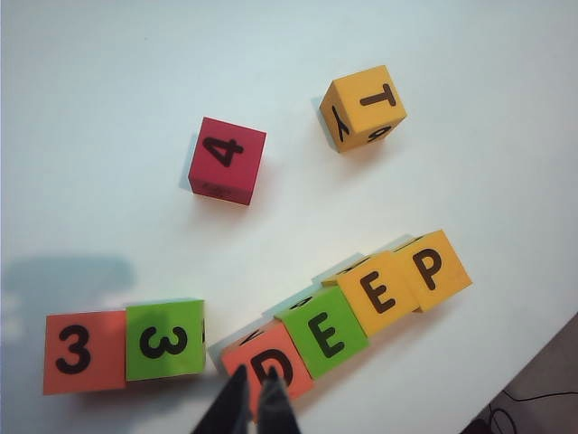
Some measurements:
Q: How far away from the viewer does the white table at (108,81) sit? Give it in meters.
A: 0.363 meters.
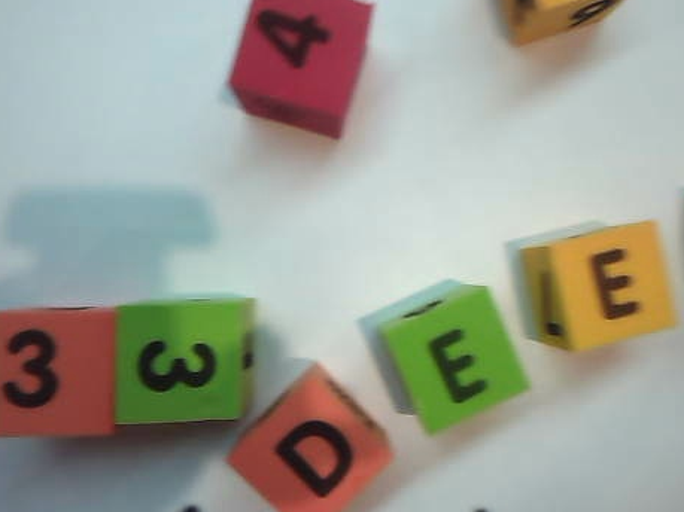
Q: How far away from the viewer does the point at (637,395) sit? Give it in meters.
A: 0.341 meters.
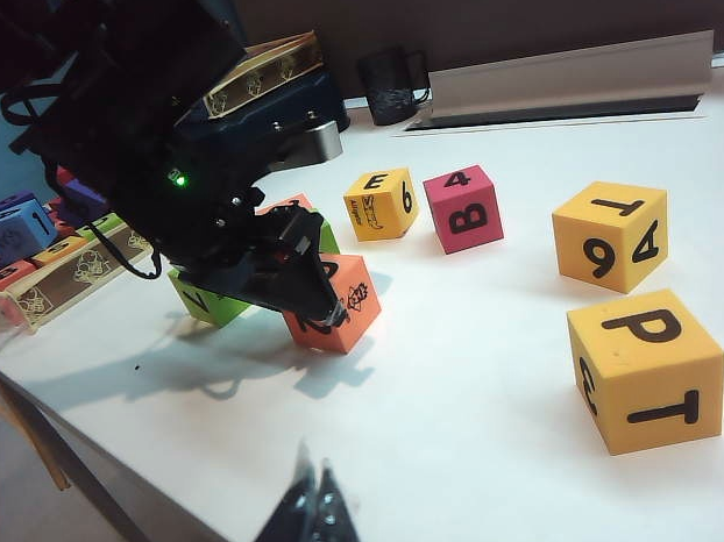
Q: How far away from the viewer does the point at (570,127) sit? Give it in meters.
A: 0.605 meters.
